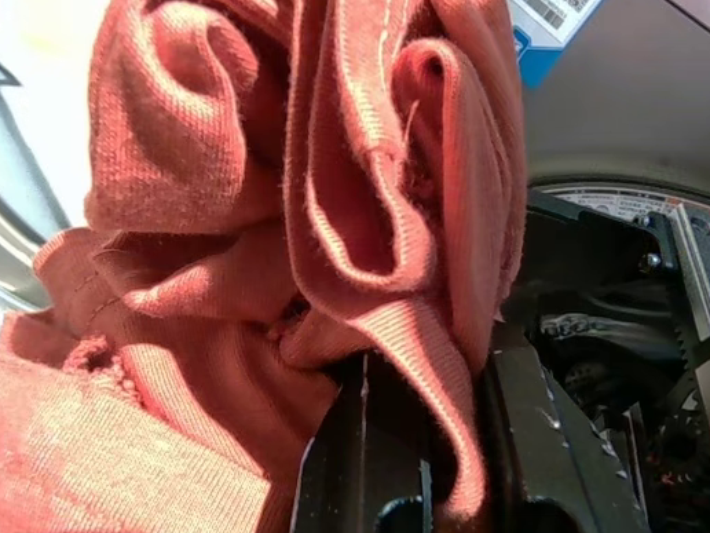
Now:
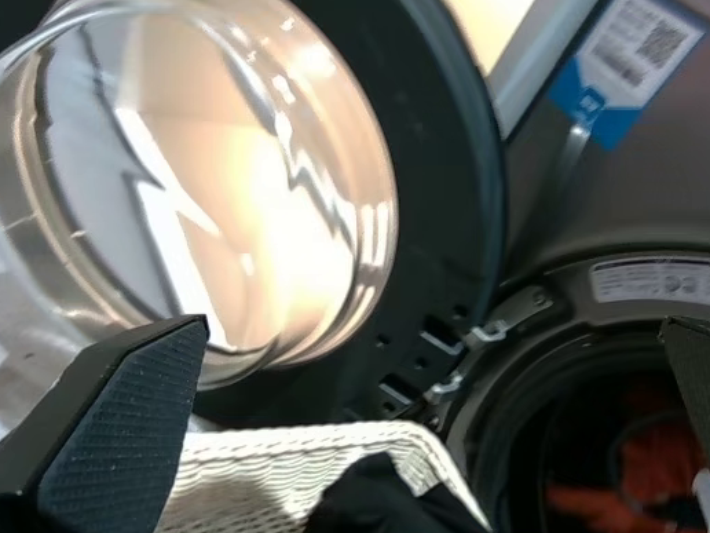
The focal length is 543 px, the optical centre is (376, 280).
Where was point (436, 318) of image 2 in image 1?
hidden
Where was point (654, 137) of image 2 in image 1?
[572, 76]
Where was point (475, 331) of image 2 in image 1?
hidden
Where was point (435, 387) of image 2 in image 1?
hidden
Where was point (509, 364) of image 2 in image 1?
hidden
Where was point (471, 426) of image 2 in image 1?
hidden
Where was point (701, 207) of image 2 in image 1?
[612, 141]
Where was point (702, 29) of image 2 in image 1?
out of view
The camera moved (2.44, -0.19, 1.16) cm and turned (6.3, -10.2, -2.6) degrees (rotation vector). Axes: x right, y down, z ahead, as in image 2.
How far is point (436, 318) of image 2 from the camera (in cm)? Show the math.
Same point in image 1: hidden, so can't triangulate
Estimated depth ≈ 35.9 cm
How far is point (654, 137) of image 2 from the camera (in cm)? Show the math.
Same point in image 1: (572, 76)
Lens distortion: small
With the camera's turn undone = (572, 76) rotated by (-6.3, 10.2, 2.6) degrees = (689, 139)
Shift in x = 689 − 654 = 35 px
Pixels from centre = 689 − 376 = 313 px
Depth = (focal length × move right − pixels from centre × move ahead) / shift = (543 × 2.44 − 313 × 1.16) / 35 = (1324.92 − 363.08) / 35 = 961.84 / 35 = 27.5 cm
